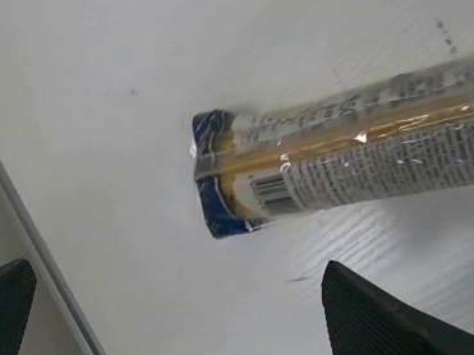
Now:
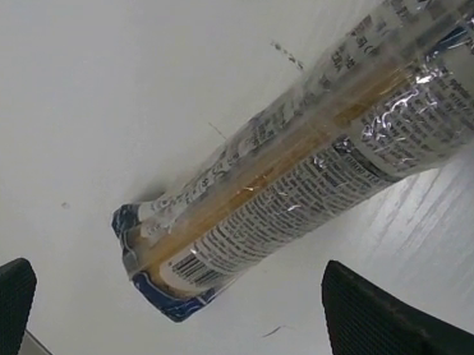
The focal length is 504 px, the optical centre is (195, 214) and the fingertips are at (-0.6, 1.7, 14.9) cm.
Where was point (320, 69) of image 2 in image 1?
out of view
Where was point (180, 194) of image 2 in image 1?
[292, 117]
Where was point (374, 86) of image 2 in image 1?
out of view
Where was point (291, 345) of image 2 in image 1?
[313, 297]
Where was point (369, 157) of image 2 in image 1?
out of view
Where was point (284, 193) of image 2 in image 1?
[411, 148]
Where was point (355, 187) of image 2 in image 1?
out of view
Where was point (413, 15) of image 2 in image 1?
out of view
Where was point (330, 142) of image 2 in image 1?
out of view
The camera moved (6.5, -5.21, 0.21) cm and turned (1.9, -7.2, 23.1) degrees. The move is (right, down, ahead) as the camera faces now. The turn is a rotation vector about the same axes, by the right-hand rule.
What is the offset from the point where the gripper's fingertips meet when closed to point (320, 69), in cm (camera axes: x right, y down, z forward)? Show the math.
In image 1: out of view, so can't triangulate
Depth by eye ~ 18.5 cm
Right of the camera = (x - centre x) * depth / focal length = (320 - 195) * 18.5 / 504 = 4.6 cm
Down from the camera = (y - centre y) * depth / focal length = (69 - 214) * 18.5 / 504 = -5.3 cm
Offset = (right, down, depth) - fingertips = (4.6, -5.3, 18.5) - (-0.6, 1.7, 14.9) = (5.2, -7.0, 3.6) cm
Would closing now pinch that exact spot? no
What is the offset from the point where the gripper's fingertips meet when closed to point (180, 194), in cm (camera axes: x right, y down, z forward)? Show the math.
In image 1: (292, 117)
Lens distortion: small
With the camera's turn undone = (292, 117) rotated by (-1.9, 7.2, -23.1) degrees = (313, 88)
Disparity in x = 313 - 180 = 133 px
Pixels from centre = 313 - 195 = 118 px
Depth = (focal length * move right - pixels from centre * move ahead) / disparity = (504 * 6.5 - 118 * 0.21) / 133 = (3276 - 24.78) / 133 = 3251.22 / 133 = 24.4 cm
Right of the camera = (x - centre x) * depth / focal length = (180 - 195) * 24.4 / 504 = -0.7 cm
Down from the camera = (y - centre y) * depth / focal length = (194 - 214) * 24.4 / 504 = -1.0 cm
Offset = (right, down, depth) - fingertips = (-0.7, -1.0, 24.4) - (-0.6, 1.7, 14.9) = (-0.1, -2.7, 9.5) cm
Would closing now pinch that exact spot? no
